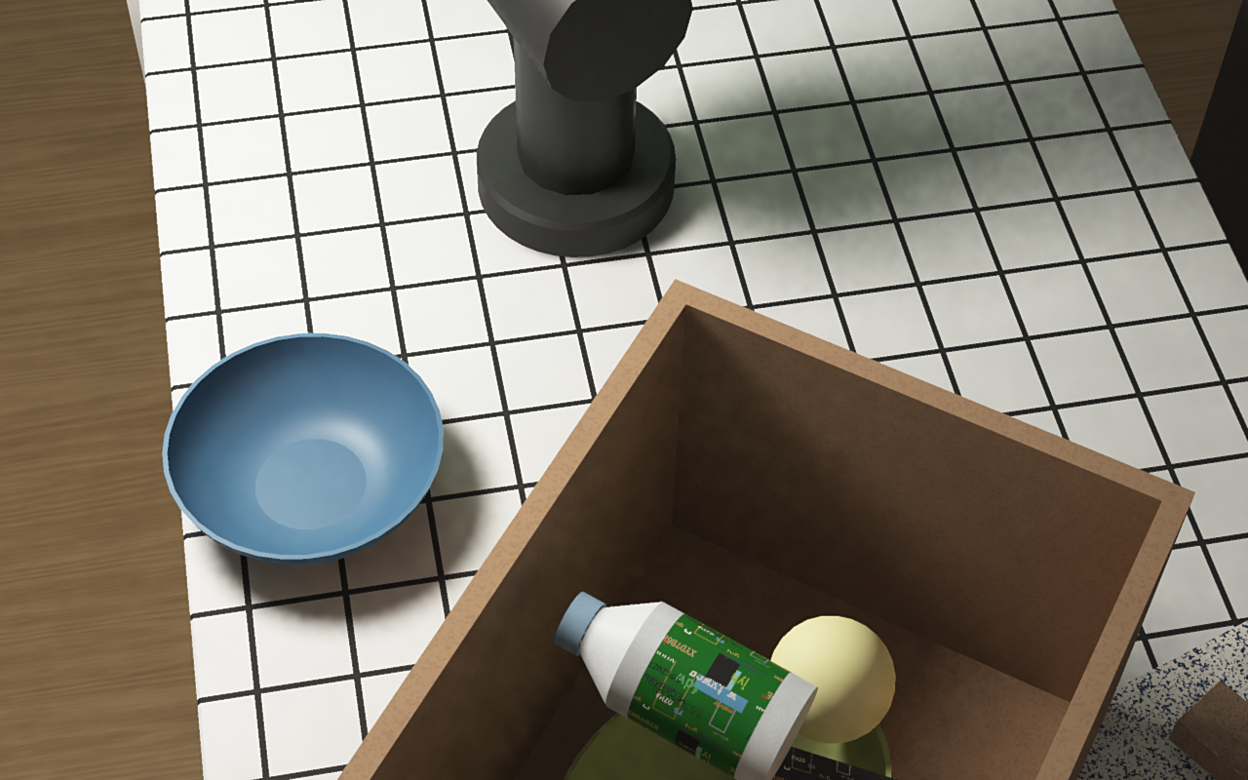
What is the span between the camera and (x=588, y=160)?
145.0cm

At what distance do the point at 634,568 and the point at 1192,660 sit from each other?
34.2 cm

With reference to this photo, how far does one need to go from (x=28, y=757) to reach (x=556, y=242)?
40.63 inches

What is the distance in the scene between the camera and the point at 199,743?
2.209m

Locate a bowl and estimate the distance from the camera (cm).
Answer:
(303, 448), 138.1 cm

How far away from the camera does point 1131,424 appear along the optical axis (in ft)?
4.622

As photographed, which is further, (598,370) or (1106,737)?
(598,370)

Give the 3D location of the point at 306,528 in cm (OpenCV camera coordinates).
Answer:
(-19.8, 8.7, 134.3)

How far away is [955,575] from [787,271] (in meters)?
0.319

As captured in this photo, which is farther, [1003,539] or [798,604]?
[798,604]

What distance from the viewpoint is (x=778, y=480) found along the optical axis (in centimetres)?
125.5

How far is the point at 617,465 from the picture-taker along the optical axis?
117.7 cm

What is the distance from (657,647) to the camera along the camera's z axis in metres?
1.055

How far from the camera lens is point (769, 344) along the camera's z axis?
1165mm

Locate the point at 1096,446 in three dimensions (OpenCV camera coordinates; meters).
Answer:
(0.307, 0.036, 1.398)

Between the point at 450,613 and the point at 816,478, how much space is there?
0.896ft

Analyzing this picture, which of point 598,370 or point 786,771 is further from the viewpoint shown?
point 598,370

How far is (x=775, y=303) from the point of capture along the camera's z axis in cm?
146.6
